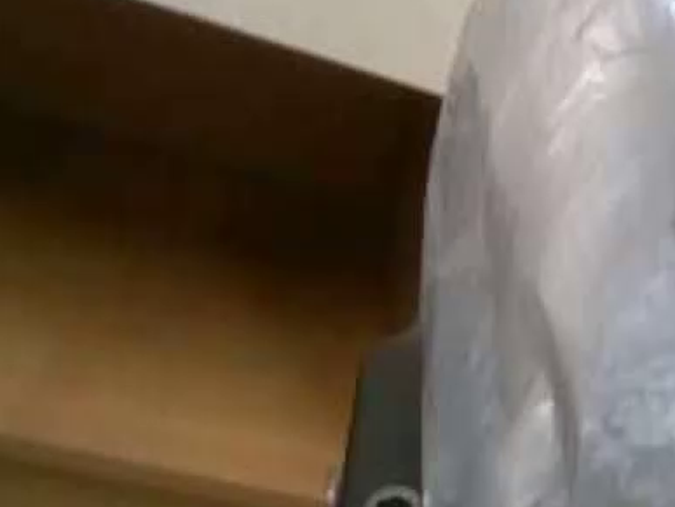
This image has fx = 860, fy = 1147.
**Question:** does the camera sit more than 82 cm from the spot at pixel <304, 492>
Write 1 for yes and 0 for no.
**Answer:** 0

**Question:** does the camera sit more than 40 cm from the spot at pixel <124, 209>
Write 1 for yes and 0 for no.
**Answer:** 1

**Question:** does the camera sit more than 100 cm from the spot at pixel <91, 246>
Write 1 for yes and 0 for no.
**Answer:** 0

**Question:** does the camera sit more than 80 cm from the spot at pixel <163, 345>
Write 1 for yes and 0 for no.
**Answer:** 0

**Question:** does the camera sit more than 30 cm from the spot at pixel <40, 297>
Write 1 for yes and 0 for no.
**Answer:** 1

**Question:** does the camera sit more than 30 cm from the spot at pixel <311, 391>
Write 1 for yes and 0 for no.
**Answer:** 1

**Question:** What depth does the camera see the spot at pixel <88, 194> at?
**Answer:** Around 68.8 cm

